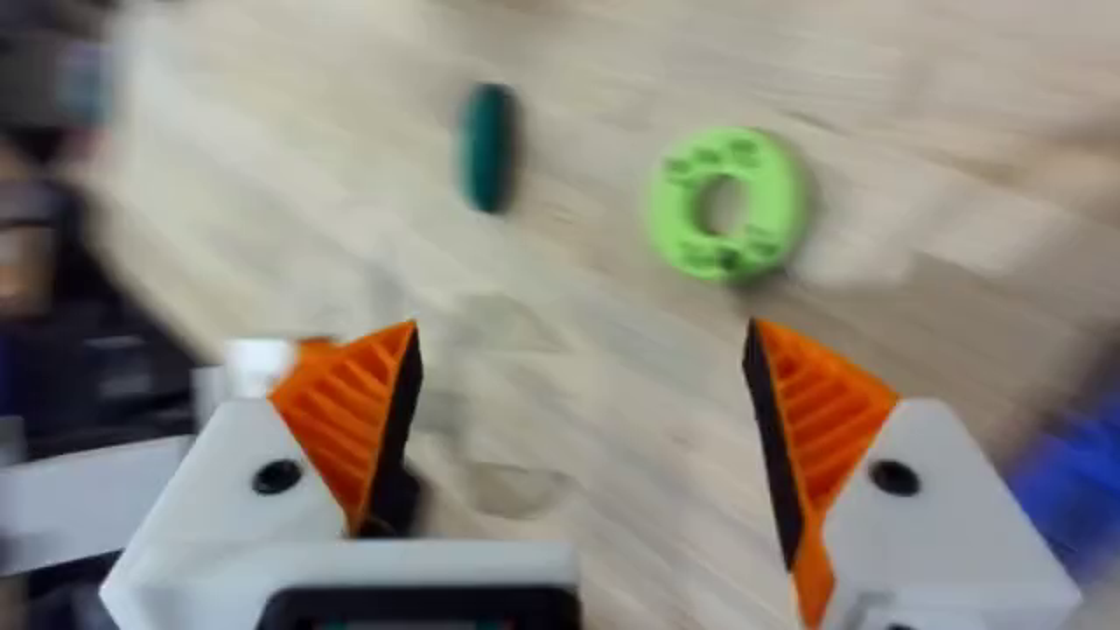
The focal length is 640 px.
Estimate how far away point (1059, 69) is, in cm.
29.0
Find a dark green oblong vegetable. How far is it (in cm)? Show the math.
Position in the image: (487, 114)
Edge pixels: (484, 210), (490, 84)
Size in the image = sqrt((490 - 484)^2 + (210 - 84)^2) = 126 px
Actual size: about 8.7 cm
Distance from the camera = focal length * actual size / size in the image = 640 * 8.7 / 126 = 44.2 cm
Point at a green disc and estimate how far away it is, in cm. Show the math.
Position in the image: (741, 154)
Edge pixels: (651, 203), (805, 203)
Size in the image = 805 - 651 = 154 px
Actual size: about 8.8 cm
Distance from the camera = focal length * actual size / size in the image = 640 * 8.8 / 154 = 36.6 cm
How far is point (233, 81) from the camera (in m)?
0.646
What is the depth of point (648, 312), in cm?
42.3
